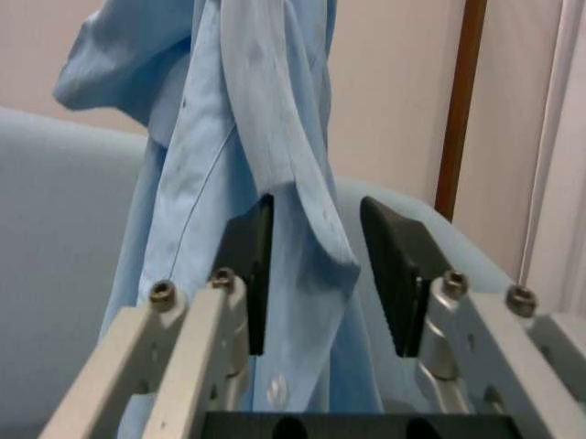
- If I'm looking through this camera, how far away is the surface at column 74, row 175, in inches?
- About 18.4 in from the camera.
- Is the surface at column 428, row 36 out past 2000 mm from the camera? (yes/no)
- No
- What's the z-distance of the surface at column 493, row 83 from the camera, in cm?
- Its depth is about 86.5 cm.
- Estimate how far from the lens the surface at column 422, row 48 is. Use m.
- 0.760 m from the camera.
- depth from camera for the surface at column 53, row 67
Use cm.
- The depth is 51.2 cm.
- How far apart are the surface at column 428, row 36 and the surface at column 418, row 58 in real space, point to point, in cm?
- About 5.5 cm apart.
